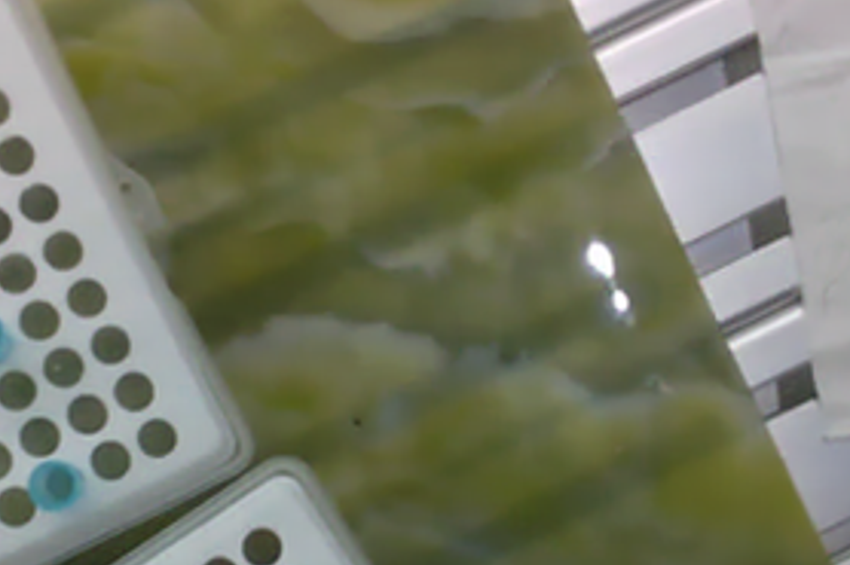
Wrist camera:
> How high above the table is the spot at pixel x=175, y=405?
Its height is 55 millimetres.
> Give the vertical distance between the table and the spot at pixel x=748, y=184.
It's 0 millimetres up.
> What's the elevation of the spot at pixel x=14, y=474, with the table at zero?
Its height is 54 millimetres.
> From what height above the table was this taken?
The camera is at 340 millimetres.
